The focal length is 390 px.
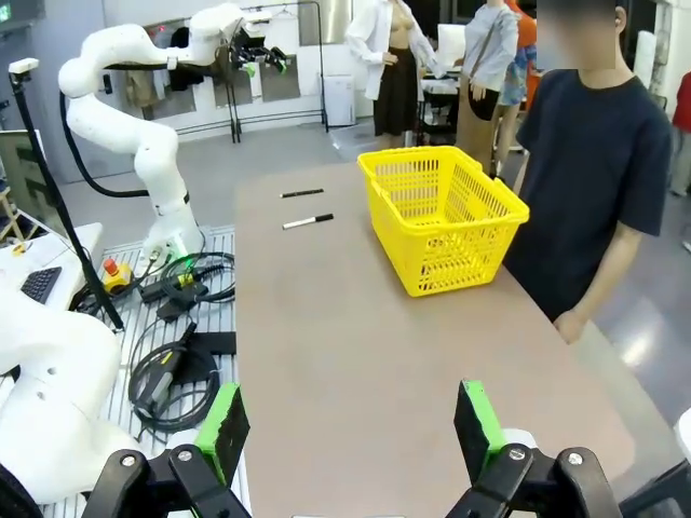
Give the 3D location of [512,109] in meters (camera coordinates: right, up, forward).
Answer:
(1.239, 1.189, 2.568)

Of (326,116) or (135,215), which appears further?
(326,116)

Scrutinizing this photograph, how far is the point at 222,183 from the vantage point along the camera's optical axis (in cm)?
327.4

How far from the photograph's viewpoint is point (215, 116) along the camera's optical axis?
4151 mm

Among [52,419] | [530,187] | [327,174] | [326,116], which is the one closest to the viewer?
[52,419]

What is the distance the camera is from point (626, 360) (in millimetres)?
1629

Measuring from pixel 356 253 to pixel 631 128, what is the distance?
661mm

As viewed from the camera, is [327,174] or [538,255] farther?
[327,174]

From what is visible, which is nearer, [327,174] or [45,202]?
[45,202]

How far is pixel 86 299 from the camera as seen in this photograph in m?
0.99

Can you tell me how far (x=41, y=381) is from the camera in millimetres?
323

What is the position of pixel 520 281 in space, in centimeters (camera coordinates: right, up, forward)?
(45.4, -3.1, 94.8)

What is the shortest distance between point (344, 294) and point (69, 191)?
162.87 inches

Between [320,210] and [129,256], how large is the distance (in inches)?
26.80

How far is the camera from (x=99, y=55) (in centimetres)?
79.5

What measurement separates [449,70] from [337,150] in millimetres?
1541

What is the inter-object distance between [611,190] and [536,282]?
0.32 m

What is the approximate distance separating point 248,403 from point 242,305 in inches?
9.35

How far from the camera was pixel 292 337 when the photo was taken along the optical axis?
70.8 centimetres

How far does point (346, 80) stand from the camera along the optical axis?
3.92 m

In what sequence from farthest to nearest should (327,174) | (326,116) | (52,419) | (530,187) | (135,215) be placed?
(326,116)
(135,215)
(327,174)
(530,187)
(52,419)

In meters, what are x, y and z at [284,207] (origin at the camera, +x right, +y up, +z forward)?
(-0.174, 0.173, 1.089)

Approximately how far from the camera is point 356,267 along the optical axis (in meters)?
0.86
